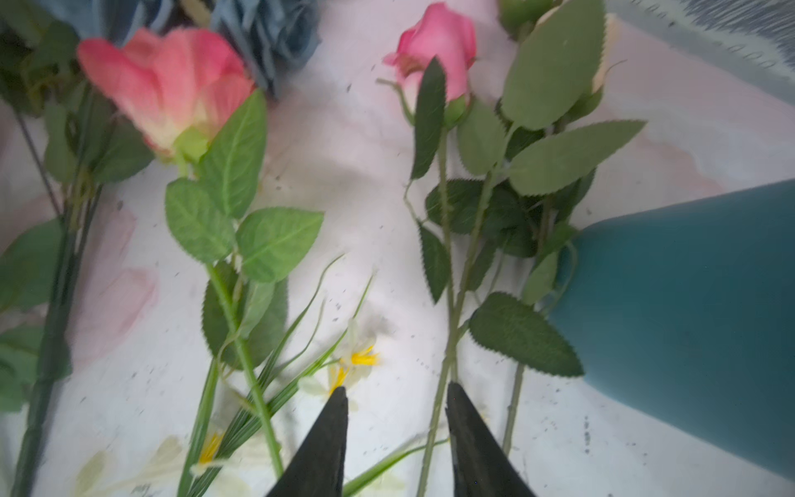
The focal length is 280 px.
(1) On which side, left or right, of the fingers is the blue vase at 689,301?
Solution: right
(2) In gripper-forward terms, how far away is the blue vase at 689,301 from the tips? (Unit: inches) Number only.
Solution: 0.5
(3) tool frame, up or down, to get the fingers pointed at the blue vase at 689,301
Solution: up
